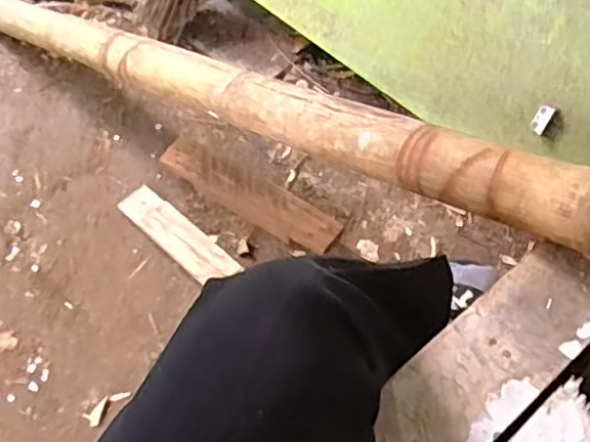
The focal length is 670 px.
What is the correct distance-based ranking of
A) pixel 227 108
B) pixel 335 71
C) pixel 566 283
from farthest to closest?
pixel 335 71 → pixel 227 108 → pixel 566 283

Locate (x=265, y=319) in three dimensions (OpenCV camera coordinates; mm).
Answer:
(-15, 52, 364)

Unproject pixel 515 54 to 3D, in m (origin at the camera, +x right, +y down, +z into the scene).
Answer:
(0.303, -0.229, 0.891)

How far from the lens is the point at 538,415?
487 millimetres

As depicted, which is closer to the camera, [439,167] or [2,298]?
[439,167]

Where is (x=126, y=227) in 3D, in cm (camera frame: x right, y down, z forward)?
(-25.5, 0.9, 105.1)

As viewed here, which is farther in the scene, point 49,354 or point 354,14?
point 354,14

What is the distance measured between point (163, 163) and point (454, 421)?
73.2 cm

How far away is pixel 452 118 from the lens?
0.96 metres

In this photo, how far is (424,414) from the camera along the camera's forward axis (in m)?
0.49

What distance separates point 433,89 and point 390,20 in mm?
133

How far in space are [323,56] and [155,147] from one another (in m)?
0.34

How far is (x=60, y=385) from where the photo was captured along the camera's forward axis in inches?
36.33

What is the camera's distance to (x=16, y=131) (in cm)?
120.3

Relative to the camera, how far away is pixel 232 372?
14.00 inches

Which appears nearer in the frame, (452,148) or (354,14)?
(452,148)

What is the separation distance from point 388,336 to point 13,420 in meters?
0.61

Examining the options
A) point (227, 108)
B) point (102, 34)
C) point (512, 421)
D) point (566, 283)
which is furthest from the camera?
point (102, 34)

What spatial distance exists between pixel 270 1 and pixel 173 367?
3.122 ft

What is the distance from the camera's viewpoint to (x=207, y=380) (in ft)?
1.17

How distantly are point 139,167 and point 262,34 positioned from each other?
1.156 ft

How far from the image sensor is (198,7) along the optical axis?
4.294 ft

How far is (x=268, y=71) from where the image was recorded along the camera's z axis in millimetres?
1214
